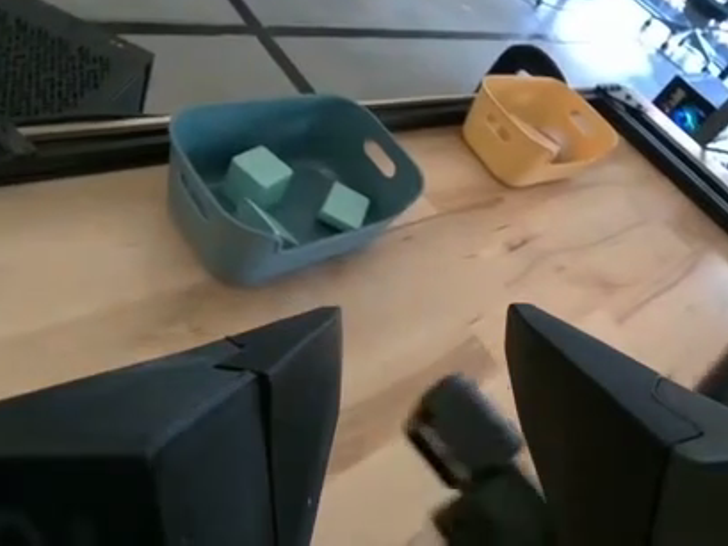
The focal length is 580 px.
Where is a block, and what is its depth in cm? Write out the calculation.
Location: (255, 182)
Edges: (233, 201), (276, 158)
Size in pixels = √((276 − 233)² + (201 − 158)²) = 61 px
True size ≈ 3.9 cm
Distance from the camera = focal length × true size ÷ size in pixels = 580 × 3.9 ÷ 61 = 37.1 cm
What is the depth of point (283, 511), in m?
0.07
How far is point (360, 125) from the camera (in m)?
0.42
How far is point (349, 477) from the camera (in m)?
0.29
